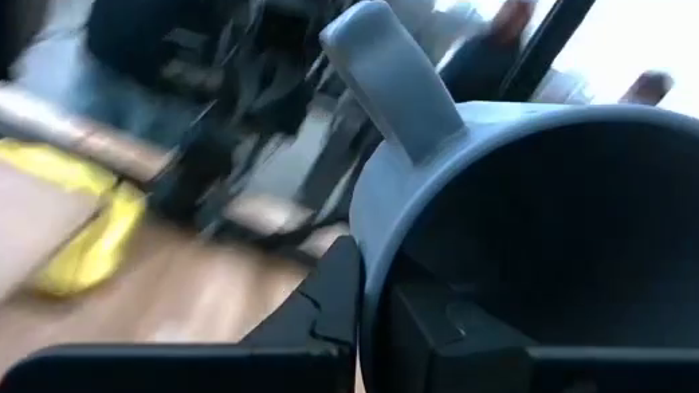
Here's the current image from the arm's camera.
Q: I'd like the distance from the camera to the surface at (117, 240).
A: About 54.9 centimetres
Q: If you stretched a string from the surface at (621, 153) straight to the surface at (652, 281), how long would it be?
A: About 3.8 centimetres
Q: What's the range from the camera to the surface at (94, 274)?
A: About 50.2 centimetres
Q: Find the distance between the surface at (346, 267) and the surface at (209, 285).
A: About 56.5 centimetres
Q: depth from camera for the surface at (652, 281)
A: About 12.3 centimetres
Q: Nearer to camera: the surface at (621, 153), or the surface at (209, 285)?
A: The surface at (621, 153)
